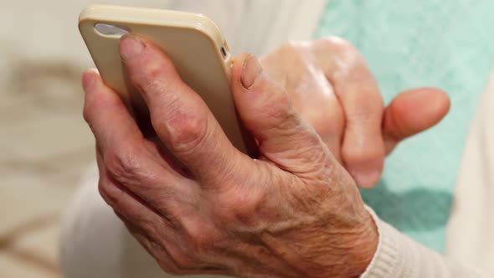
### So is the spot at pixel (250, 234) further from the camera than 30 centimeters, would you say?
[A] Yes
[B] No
A

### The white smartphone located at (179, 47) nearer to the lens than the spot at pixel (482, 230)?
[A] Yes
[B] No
A

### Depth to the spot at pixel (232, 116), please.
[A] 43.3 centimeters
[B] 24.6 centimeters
A

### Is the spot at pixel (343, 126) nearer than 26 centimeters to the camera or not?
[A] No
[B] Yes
A

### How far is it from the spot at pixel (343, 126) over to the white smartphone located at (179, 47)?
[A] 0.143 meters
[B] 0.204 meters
A

